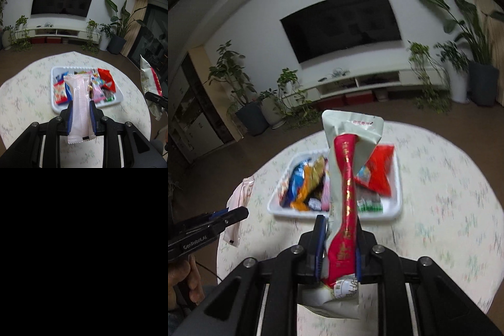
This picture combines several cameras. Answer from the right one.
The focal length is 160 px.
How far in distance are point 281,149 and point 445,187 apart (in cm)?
170.7

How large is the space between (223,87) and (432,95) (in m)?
3.393

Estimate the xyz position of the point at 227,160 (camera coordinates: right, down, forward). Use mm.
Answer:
(-1875, -176, 2273)

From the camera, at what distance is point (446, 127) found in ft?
3.640

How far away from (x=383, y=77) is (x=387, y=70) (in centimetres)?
22.4

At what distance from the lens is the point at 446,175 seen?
0.888ft

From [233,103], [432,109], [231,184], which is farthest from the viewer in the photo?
[233,103]

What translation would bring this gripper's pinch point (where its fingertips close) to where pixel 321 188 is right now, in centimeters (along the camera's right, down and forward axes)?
(-2.9, -0.7, 18.1)

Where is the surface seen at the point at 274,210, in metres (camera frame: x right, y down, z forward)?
(-0.135, 0.090, 0.319)

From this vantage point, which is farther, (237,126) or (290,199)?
(237,126)

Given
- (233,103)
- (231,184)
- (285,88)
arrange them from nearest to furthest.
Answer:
(231,184) → (285,88) → (233,103)

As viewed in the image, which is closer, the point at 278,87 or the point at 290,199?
the point at 290,199

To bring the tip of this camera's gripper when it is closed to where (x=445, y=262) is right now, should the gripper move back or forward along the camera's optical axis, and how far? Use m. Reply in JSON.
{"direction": "forward", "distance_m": 0.033}

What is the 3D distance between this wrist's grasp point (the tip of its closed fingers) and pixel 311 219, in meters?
0.190

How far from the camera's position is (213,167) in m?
2.346

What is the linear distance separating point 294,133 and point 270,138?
0.441 m

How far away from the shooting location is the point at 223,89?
2.218m

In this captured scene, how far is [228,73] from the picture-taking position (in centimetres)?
181.5

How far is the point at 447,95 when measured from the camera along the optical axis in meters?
1.403

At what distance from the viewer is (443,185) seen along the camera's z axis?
25.7 centimetres

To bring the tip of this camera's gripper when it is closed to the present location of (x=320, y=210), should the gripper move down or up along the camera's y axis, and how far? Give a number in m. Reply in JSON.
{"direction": "down", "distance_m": 0.033}

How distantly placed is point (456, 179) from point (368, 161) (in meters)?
0.189

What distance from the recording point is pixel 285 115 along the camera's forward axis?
2.163m

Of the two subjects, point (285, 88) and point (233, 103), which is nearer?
point (285, 88)

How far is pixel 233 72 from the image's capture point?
1.769 metres

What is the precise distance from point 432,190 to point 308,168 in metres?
0.265

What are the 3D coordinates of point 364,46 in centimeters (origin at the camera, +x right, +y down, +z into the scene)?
(35.0, -154.1, 153.3)
